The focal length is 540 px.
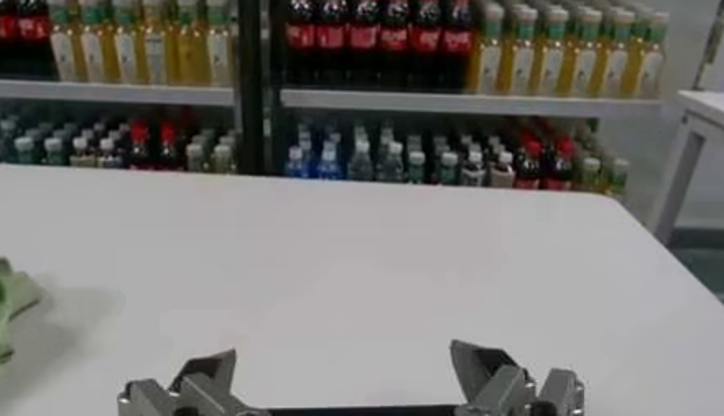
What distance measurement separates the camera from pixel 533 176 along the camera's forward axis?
137.7 cm

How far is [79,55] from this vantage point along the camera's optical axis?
4.105 ft

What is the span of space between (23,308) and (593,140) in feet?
4.774

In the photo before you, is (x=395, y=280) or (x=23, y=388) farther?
(x=395, y=280)

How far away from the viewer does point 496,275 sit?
454 mm

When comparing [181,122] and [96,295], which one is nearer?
[96,295]

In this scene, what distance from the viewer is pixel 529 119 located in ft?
5.036

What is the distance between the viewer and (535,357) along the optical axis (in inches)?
14.33

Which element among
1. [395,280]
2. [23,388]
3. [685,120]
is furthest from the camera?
[685,120]

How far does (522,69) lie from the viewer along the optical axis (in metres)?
1.297

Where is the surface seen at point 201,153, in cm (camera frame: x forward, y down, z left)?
(134.0, -13.4, 39.9)

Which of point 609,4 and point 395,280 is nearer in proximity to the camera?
point 395,280

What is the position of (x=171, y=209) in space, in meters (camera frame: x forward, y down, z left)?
(0.527, 0.002, 0.188)

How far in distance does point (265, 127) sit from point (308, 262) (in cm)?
84.0

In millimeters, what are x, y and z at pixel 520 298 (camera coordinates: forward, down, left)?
(426, 71, -123)

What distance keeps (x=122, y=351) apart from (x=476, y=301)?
25.8cm

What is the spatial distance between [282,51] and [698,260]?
5.921ft

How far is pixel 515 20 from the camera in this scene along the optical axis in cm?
126.3

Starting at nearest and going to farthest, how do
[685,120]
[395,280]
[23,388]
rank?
[23,388] < [395,280] < [685,120]

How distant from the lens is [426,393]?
330mm

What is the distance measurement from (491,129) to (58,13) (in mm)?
1117

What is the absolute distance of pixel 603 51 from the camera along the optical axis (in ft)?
4.228

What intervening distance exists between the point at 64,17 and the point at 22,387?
45.85 inches
